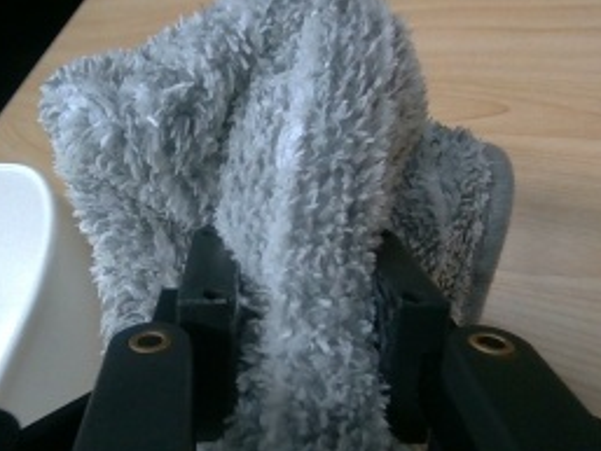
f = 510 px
Quick one: the cloth at (295, 110) or the surface at (590, 167), which is farther out from the camera? the surface at (590, 167)
Quick one: the surface at (164, 209) or the surface at (454, 12), which is farther out from the camera? the surface at (454, 12)
Quick one: the surface at (539, 248) or the surface at (235, 15), which is farther out from the camera? the surface at (539, 248)
Find the depth of the surface at (335, 87). [mm] No need to be exact. Spell it out. eighty-eight millimetres
Distance of the surface at (372, 185) from the lens, in mm? No need to be exact. Spell it out. eighty-six millimetres
Kindly provide the distance between the surface at (454, 12) and the cloth at (295, 110). [mm] No need to be exact. Spell it out. two hundred forty-six millimetres
